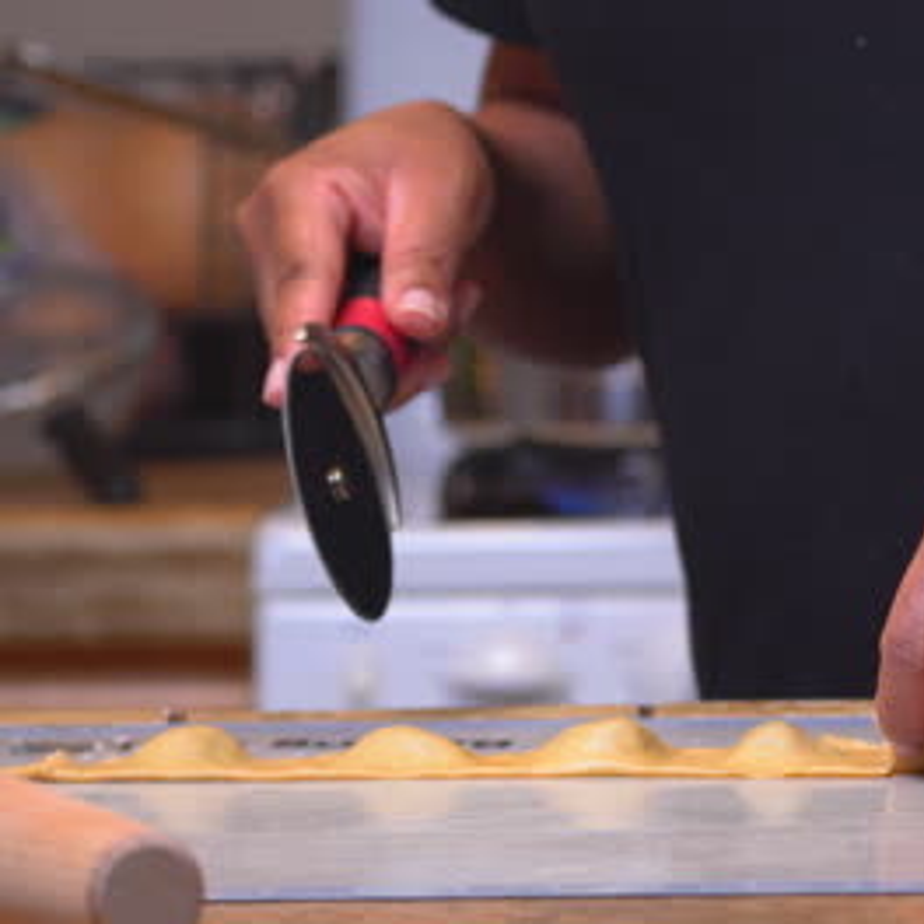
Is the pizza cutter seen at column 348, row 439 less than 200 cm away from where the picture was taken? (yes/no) yes
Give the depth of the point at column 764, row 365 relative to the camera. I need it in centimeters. About 128.3 cm from the camera.
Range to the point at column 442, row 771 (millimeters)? Depth: 1006 mm.
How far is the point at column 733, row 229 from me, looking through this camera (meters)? The depth is 1.289 m.
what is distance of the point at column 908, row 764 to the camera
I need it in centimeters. Close to 100.4 cm.
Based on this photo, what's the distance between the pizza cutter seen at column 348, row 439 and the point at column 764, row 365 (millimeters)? 182 mm
